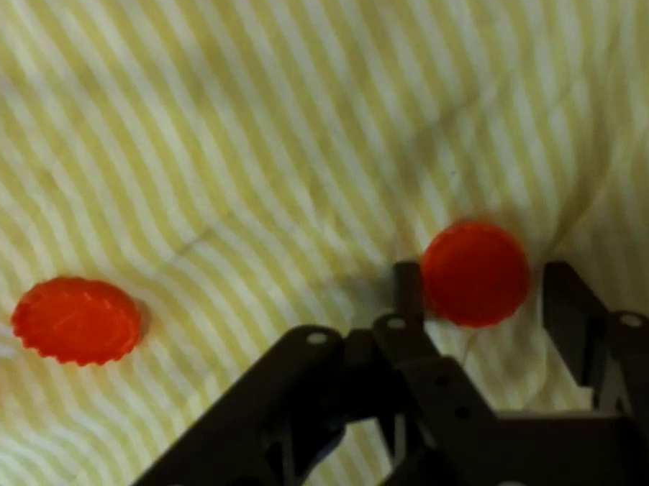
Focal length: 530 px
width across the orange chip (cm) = 3.2
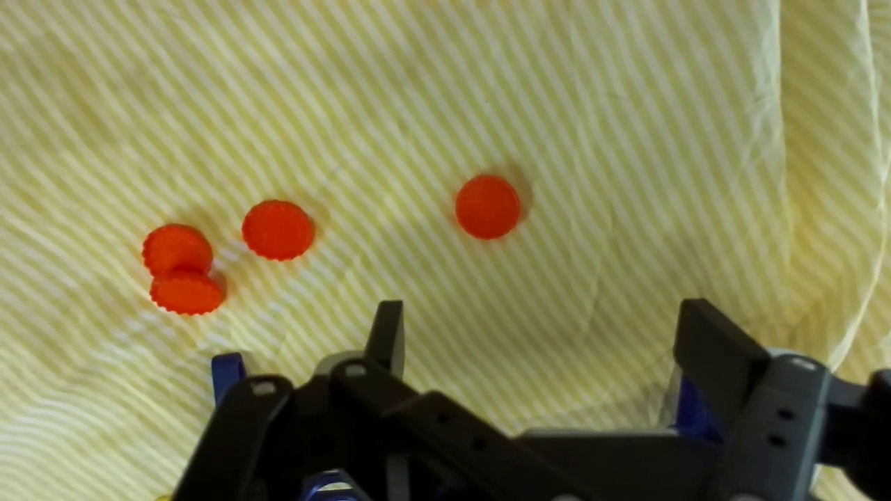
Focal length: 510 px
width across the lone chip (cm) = 3.2
